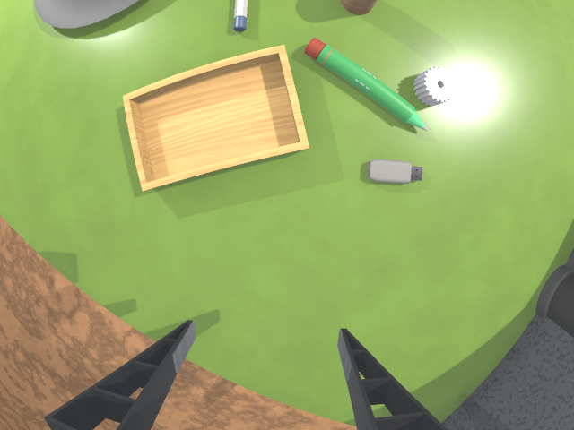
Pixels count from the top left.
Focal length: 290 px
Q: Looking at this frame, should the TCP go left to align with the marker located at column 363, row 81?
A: no
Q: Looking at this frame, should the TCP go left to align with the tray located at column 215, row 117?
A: yes
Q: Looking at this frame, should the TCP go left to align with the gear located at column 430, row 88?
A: no
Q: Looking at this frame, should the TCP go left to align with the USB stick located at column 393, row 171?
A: no
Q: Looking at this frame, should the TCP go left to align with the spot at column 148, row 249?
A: yes
